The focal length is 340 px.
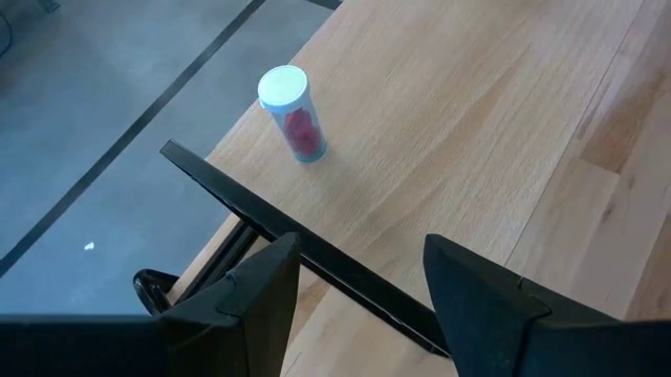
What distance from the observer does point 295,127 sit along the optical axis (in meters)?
0.18

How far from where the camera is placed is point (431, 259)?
0.328 ft

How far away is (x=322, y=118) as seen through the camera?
23.4cm

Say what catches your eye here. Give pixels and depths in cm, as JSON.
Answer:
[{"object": "red bottle", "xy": [291, 112], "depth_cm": 17.3}]

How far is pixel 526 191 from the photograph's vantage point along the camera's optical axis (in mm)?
190

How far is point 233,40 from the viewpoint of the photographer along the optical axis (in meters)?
1.72

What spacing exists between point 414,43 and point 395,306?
0.622ft

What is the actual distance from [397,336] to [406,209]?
161mm

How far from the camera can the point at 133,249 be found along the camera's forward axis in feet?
4.38

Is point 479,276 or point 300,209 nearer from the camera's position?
point 479,276

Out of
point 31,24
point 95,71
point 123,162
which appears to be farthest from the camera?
point 31,24

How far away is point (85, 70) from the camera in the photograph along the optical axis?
1830 millimetres

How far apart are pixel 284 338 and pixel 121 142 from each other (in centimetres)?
181.3

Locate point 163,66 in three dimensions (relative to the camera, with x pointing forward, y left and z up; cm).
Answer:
(173.5, 90.0, 64.4)

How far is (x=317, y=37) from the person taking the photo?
0.875ft

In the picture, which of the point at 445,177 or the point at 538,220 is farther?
the point at 538,220

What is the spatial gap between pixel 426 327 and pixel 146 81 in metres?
1.97

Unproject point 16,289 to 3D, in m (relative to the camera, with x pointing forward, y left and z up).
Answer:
(1.361, 1.301, -0.398)
